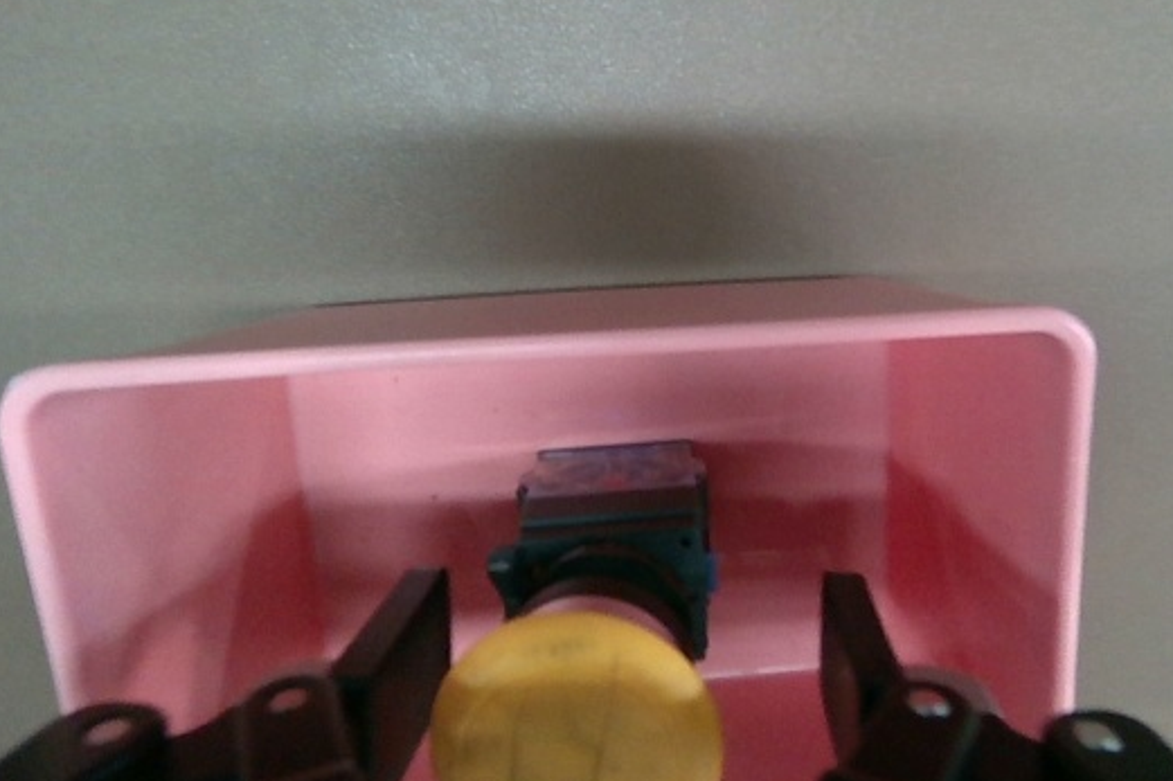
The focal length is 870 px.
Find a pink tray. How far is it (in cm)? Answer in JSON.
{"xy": [226, 494], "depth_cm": 15.1}
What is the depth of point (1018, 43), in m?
0.18
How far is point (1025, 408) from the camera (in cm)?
13.6
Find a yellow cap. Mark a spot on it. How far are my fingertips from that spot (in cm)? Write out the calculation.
Where the fingertips would meet: at (641, 613), depth ~ 16.4 cm
Yellow cap: at (575, 725), depth ~ 10.9 cm
Ahead = object depth - fingertip depth = 10.9 - 16.4 = -5.5 cm
Right of the fingertips ~ -0.5 cm
Down from the fingertips ~ -0.6 cm
Straight-line distance = sqrt(ahead**2 + right**2 + down**2) = sqrt((-5.5)**2 + (-0.5)**2 + (-0.6)**2) = 5.6 cm
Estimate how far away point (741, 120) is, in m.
0.18
